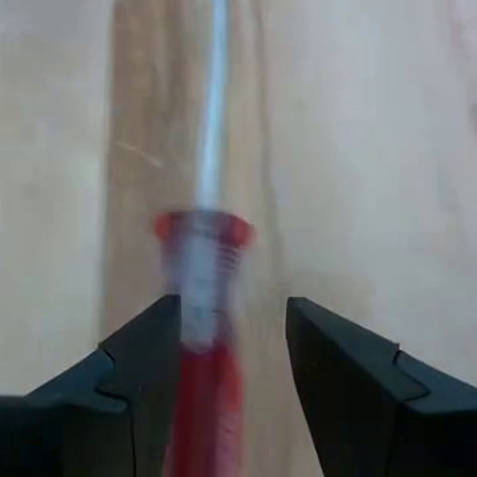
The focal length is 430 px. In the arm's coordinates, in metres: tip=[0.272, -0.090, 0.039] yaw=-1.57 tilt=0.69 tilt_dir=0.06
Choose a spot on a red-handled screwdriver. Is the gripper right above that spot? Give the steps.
Red-handled screwdriver: pixel (203, 331)
Where the gripper would land: (231, 335)
Error right in the image ~ -0.009 m
Error up in the image ~ 0.000 m
Image right, in the arm's axes = (cos(yaw), sin(yaw)) = (cos(-1.57), sin(-1.57)) = (0.001, -1.000)
Image up, in the arm's axes = (-sin(yaw), cos(yaw)) = (1.000, 0.001)
Move = error right * image right + error up * image up = -0.009 * (0.001, -1.000) + 0.000 * (1.000, 0.001) = (0.000, 0.009) m
New position = tip + move = (0.272, -0.090) + (0.000, 0.009) = (0.272, -0.081) m
Length of the move = sqrt(0.000**2 + 0.009**2) = 0.009 m
Lined up (within 0.02 m)? 0.009 < 0.02, so yes
